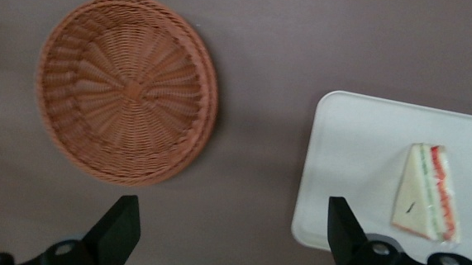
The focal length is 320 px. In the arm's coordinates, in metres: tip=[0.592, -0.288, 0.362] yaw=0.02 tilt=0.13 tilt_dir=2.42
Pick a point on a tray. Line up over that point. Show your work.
Tray: pixel (363, 134)
Where the gripper would land: (273, 112)
Error right in the picture ≈ 0.143 m
Error up in the picture ≈ -0.037 m
Picture right, in the arm's axes = (cos(yaw), sin(yaw)) = (cos(0.02), sin(0.02)) = (1.000, 0.020)
Picture up, in the arm's axes = (-sin(yaw), cos(yaw)) = (-0.020, 1.000)
Move = error right · picture right + error up · picture up = 0.143 · (1.000, 0.020) + (-0.037) · (-0.020, 1.000) = (0.144, -0.034) m
New position = tip + move = (0.592, -0.288) + (0.144, -0.034) = (0.736, -0.322) m
Length of the move = √(0.144² + (-0.034)²) = 0.148 m
Lined up before the move (within 0.02 m)? 0.148 ≥ 0.02, so no
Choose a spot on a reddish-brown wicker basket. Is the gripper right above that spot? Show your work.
Reddish-brown wicker basket: pixel (128, 87)
Where the gripper would land: (273, 112)
Error right in the picture ≈ -0.238 m
Error up in the picture ≈ 0.045 m
Picture right, in the arm's axes = (cos(yaw), sin(yaw)) = (cos(0.02), sin(0.02)) = (1.000, 0.020)
Picture up, in the arm's axes = (-sin(yaw), cos(yaw)) = (-0.020, 1.000)
Move = error right · picture right + error up · picture up = -0.238 · (1.000, 0.020) + 0.045 · (-0.020, 1.000) = (-0.239, 0.040) m
New position = tip + move = (0.592, -0.288) + (-0.239, 0.040) = (0.353, -0.248) m
Length of the move = √((-0.239)² + 0.040²) = 0.242 m
Lined up (within 0.02 m)? 0.242 ≥ 0.02, so no
